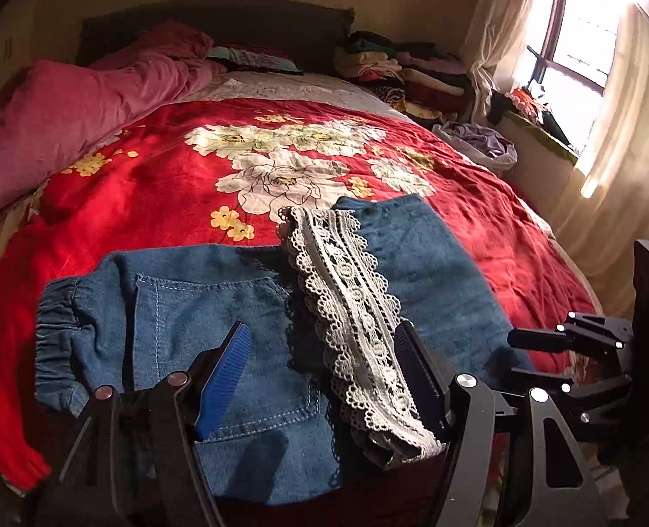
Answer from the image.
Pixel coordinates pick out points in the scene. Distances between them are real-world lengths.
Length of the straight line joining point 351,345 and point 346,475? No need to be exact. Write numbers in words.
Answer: three inches
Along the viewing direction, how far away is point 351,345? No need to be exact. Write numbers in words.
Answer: six inches
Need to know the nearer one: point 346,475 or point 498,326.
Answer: point 346,475
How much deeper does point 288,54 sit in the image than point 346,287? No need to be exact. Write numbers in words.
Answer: fifty-two inches
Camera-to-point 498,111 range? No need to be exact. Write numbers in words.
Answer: fifty-eight inches
